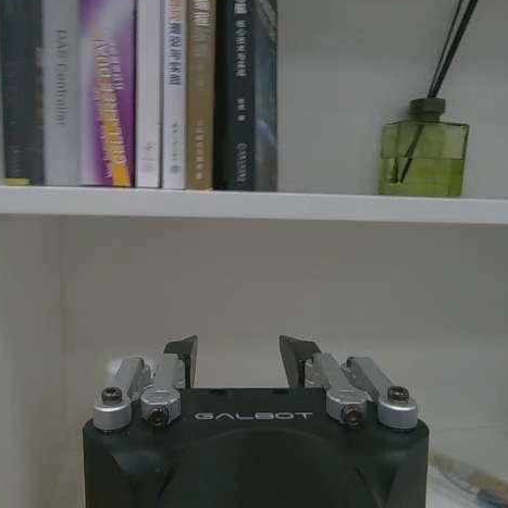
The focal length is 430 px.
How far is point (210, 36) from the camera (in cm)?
31.2
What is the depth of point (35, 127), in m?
0.34
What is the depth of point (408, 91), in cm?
53.8
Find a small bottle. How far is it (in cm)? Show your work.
Position in the image: (423, 148)
Edge pixels: (382, 145), (466, 148)
Apparent size = √((466 − 382)² + (148 − 145)²) = 84 px
Real size ≈ 9.7 cm
Depth = focal length × real size ÷ apparent size = 430 × 9.7 ÷ 84 = 49.7 cm
